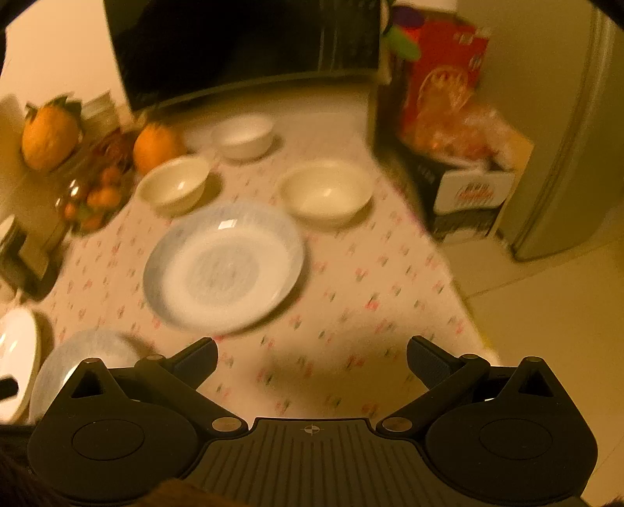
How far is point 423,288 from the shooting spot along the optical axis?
0.933 ft

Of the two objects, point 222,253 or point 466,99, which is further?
point 466,99

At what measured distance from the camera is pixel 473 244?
75.2cm

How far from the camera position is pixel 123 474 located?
3.4 centimetres

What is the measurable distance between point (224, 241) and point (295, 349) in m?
0.152

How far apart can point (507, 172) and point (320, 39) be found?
0.543 meters

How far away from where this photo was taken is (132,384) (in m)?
0.070

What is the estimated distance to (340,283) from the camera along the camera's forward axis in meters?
0.293

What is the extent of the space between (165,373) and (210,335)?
19.3 centimetres

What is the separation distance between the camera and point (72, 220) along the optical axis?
1.162 feet

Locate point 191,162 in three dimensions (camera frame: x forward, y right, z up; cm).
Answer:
(39.4, -18.5, 16.3)

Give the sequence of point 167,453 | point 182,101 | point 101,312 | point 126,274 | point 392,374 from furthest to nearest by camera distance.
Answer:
point 182,101
point 126,274
point 101,312
point 392,374
point 167,453

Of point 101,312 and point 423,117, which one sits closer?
point 101,312

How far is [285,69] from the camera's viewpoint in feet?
1.294

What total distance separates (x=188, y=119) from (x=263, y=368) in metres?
0.466

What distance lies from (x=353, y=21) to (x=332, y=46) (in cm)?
6.2

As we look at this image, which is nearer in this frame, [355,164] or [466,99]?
[355,164]

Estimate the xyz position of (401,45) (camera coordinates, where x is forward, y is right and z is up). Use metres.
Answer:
(0.421, 0.170, 0.434)

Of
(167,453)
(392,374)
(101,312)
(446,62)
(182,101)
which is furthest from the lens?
(446,62)

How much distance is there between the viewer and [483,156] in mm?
590

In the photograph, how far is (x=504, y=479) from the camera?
3.4cm

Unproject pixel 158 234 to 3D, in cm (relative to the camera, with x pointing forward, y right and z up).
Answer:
(35.2, -20.9, 4.8)

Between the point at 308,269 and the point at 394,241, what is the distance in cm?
10.5
